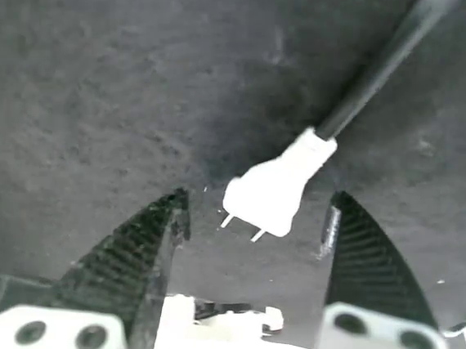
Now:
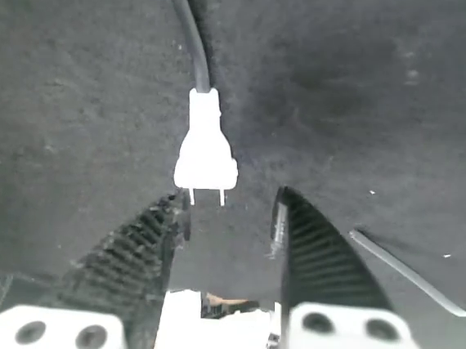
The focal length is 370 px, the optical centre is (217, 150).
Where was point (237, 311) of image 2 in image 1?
[229, 311]
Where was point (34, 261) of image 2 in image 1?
[25, 264]
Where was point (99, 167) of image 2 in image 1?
[84, 199]
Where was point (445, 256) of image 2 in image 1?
[438, 282]
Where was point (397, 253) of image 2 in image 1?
hidden
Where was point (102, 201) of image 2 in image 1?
[90, 225]
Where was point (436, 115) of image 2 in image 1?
[451, 179]
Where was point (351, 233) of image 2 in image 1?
hidden
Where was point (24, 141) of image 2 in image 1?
[2, 175]
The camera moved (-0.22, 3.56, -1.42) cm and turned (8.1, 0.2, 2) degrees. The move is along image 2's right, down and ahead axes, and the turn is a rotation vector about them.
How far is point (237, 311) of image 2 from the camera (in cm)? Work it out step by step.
In image 1: (229, 311)
Lens distortion: small
With the camera's turn undone = (229, 311) rotated by (-8.1, -0.2, -2) degrees = (236, 377)
Shift in y = 377 - 311 = 66 px
Pixels from centre = 377 - 150 = 227 px
Depth = (focal length · move down - pixels from centre · move ahead) / shift = (370 · 3.56 - 227 · (-1.42)) / 66 = (1317.2 - (-322.34)) / 66 = 1639.54 / 66 = 24.8 cm
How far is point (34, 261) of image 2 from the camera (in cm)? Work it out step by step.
In image 1: (25, 264)
Lens distortion: small
With the camera's turn undone = (25, 264) rotated by (-8.1, -0.2, -2) degrees = (17, 332)
Shift in y = 332 - 261 = 71 px
Pixels from centre = 332 - 150 = 182 px
Depth = (focal length · move down - pixels from centre · move ahead) / shift = (370 · 3.56 - 182 · (-1.42)) / 71 = (1317.2 - (-258.44)) / 71 = 1575.64 / 71 = 22.2 cm
